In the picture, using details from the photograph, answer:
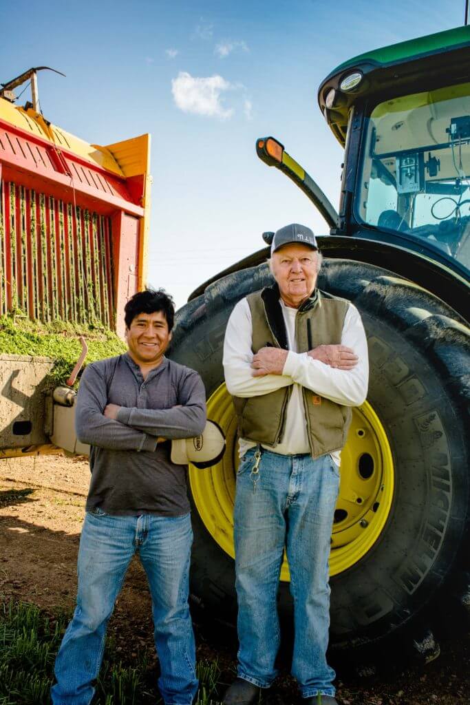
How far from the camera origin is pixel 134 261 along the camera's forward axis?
4625 mm

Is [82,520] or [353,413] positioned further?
[82,520]

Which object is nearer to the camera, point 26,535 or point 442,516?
point 442,516

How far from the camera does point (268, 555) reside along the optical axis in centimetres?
213

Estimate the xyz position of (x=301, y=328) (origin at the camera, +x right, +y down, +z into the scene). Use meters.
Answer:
(0.27, -0.10, 2.18)

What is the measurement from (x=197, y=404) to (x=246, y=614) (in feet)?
2.75

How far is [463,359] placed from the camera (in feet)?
6.79

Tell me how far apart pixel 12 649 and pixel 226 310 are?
1.70 meters

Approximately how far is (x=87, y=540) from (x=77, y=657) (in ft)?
1.30

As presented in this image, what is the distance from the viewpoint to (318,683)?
1982 millimetres

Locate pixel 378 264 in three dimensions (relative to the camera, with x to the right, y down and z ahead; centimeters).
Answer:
(70, -43, 264)

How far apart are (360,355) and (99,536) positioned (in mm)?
1195

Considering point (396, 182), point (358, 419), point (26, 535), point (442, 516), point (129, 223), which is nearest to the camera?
point (442, 516)

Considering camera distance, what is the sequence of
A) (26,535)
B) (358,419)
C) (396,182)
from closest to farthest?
(358,419) < (396,182) < (26,535)

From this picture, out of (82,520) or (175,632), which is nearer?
(175,632)

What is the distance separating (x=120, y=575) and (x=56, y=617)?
32.8 inches

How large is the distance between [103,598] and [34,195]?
117 inches

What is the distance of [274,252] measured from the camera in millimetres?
2281

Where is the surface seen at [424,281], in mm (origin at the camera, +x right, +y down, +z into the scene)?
(890, -334, 2543)

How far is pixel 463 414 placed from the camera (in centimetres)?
204

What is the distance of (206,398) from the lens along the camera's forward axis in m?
2.60

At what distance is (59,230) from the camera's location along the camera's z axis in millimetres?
4098

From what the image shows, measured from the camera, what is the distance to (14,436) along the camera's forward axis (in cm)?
309
